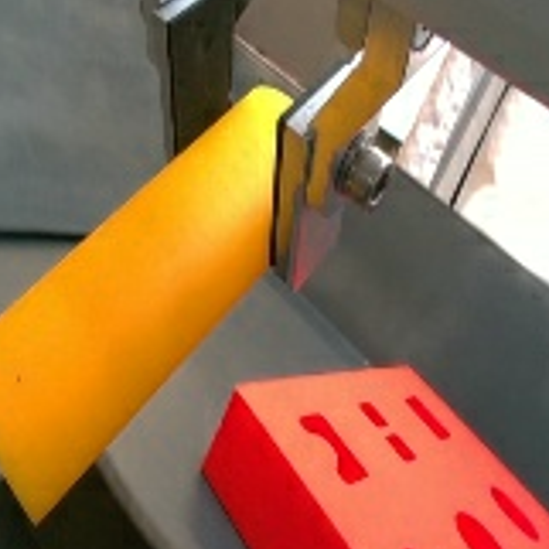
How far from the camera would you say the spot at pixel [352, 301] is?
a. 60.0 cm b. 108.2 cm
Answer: a
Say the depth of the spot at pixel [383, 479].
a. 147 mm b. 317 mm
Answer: b
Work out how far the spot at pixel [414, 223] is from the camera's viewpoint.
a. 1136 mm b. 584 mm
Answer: b
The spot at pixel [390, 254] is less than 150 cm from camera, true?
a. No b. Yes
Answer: b
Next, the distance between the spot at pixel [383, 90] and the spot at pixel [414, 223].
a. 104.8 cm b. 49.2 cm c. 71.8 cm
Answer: b
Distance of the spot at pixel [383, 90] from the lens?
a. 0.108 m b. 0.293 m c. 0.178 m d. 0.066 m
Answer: a
